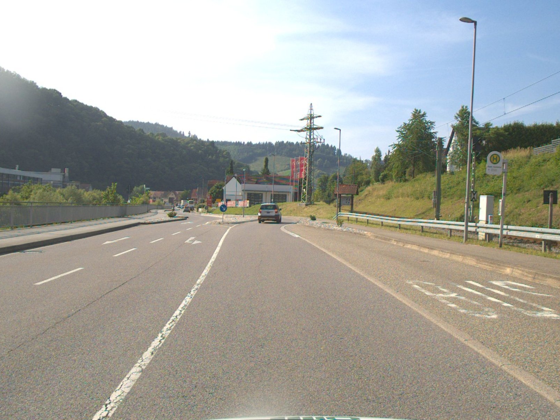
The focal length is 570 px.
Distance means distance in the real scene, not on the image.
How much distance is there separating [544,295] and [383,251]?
857 cm

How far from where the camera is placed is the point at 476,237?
22.2 meters

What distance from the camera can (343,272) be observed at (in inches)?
501

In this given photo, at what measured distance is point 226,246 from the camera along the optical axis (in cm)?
1959

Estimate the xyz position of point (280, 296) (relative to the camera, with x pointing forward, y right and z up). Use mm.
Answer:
(9363, 11, -1366)

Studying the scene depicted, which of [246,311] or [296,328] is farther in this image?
[246,311]

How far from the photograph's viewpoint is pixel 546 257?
14753mm

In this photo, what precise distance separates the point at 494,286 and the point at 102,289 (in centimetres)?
715

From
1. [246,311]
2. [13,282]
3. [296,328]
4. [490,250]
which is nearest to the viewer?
[296,328]

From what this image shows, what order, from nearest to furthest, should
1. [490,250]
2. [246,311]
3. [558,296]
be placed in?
[246,311] → [558,296] → [490,250]

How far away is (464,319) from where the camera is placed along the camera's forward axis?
7.54 m

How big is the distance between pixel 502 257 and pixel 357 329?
8423mm

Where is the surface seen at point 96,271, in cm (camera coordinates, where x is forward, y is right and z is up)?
(1252, -406, -130)

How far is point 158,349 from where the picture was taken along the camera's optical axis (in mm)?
6073

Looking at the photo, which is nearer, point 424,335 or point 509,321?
point 424,335

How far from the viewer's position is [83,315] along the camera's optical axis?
7.78 m

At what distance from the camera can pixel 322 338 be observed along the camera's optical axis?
21.4 feet

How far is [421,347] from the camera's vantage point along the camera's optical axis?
619 cm

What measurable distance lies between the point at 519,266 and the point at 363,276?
143 inches

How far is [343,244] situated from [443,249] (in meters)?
4.15

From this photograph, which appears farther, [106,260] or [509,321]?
[106,260]

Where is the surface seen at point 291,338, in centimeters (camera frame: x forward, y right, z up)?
(651, 13, -141)

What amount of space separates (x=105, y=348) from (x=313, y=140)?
72.5m
